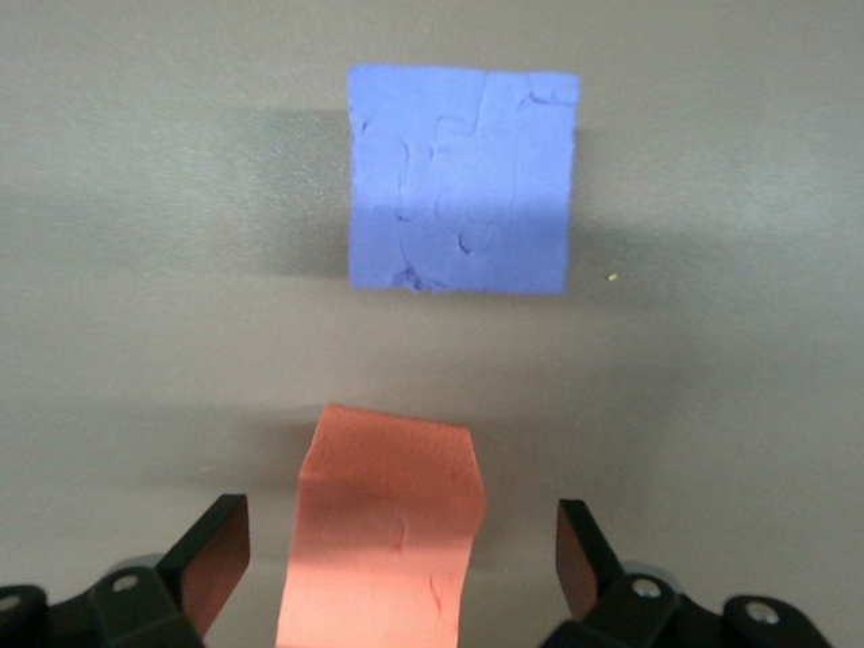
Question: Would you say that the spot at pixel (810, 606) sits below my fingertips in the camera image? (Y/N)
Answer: Y.

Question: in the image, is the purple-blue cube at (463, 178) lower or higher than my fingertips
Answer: Higher.

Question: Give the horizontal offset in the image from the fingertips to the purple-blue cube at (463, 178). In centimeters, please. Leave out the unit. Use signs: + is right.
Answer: 1.8

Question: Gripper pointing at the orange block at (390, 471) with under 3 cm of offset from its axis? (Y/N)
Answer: Y.

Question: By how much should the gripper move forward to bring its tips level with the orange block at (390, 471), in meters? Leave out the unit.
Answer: 0.011

